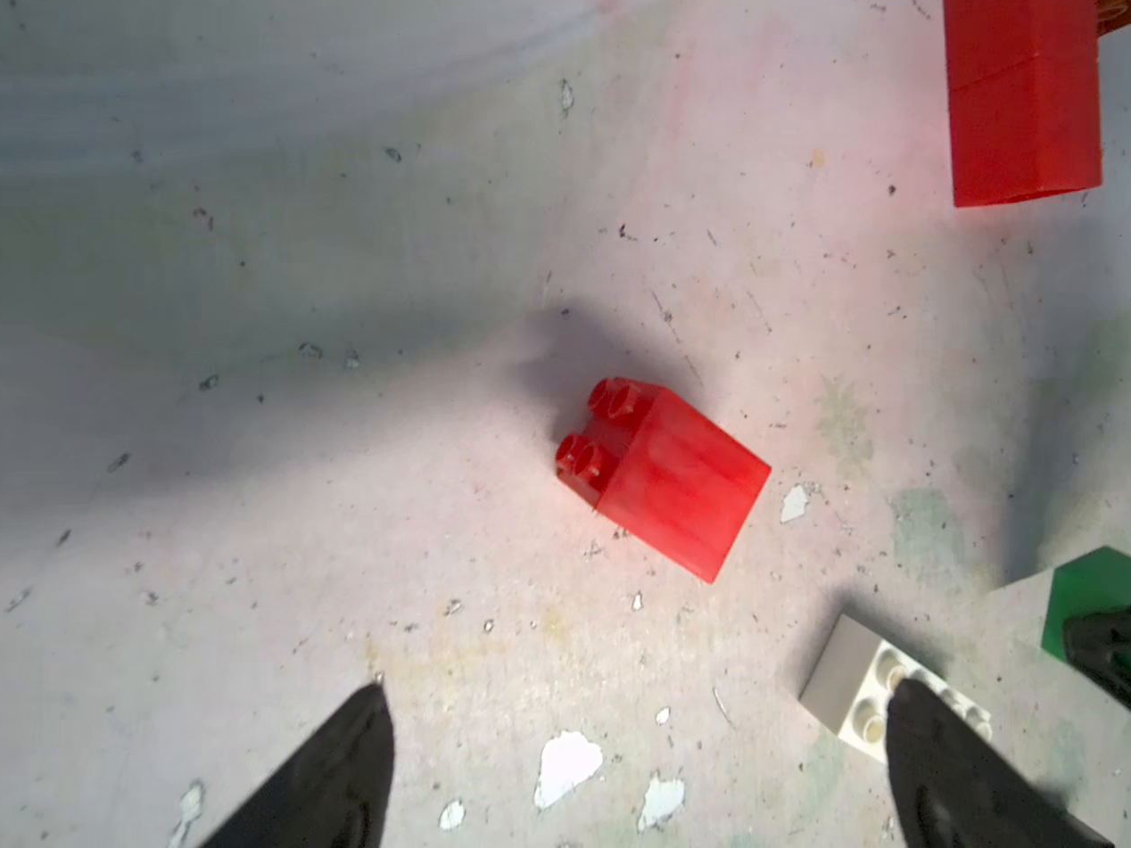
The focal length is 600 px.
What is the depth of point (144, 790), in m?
0.13
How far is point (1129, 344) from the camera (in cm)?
26.3
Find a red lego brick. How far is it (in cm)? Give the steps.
Position in the image: (661, 471)
Endpoints: (625, 528), (700, 413)
Apparent size = sqrt((700 - 625)^2 + (528 - 413)^2) = 137 px
Real size ≈ 3.1 cm
Depth = focal length * real size / apparent size = 600 * 3.1 / 137 = 13.6 cm
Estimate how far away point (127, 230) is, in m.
0.12
